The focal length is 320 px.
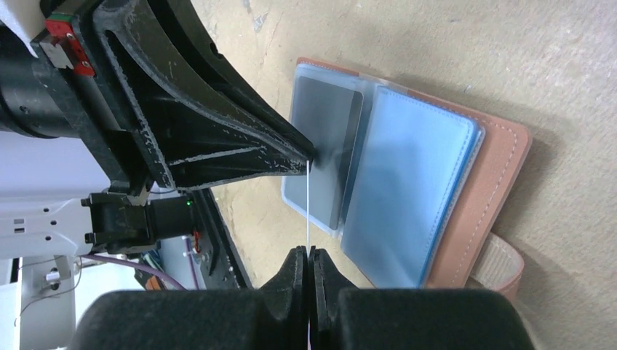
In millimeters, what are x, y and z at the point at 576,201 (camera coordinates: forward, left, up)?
(103, -87, -8)

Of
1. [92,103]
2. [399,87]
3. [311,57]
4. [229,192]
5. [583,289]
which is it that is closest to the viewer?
[583,289]

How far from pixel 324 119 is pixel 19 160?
71.6 cm

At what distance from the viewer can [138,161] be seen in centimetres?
16.4

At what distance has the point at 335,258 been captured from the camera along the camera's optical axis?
0.22 metres

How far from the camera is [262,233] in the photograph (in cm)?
32.1

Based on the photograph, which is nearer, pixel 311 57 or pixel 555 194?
pixel 555 194

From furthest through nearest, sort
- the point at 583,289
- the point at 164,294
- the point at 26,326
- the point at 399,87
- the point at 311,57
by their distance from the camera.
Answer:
the point at 26,326 → the point at 311,57 → the point at 399,87 → the point at 583,289 → the point at 164,294

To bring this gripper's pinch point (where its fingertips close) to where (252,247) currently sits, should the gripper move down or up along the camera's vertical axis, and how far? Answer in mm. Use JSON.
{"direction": "down", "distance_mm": 40}

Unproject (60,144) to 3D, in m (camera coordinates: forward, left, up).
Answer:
(0.629, 0.512, 0.068)

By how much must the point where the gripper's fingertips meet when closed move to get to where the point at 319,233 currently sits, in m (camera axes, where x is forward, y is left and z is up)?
(0.088, -0.006, -0.005)

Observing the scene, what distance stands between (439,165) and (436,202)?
0.049 feet

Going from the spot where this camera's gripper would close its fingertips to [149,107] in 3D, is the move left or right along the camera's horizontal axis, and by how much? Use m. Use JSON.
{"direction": "left", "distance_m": 0.071}

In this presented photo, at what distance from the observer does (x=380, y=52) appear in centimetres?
16.6

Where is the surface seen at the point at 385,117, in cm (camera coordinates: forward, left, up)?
(15.0, -3.4, 2.9)

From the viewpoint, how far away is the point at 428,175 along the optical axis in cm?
13.0

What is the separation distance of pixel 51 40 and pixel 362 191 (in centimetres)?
14.0

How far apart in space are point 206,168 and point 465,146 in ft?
0.45

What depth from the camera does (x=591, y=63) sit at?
9.6 centimetres

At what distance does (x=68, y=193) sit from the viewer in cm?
67.6

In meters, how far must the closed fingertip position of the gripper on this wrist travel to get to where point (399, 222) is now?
0.04

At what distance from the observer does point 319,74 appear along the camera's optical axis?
0.19 meters

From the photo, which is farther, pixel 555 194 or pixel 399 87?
pixel 399 87

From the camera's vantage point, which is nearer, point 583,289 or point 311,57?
point 583,289

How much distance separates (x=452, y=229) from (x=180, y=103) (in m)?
0.13

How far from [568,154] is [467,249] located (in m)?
0.05

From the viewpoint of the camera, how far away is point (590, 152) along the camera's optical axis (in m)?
0.10
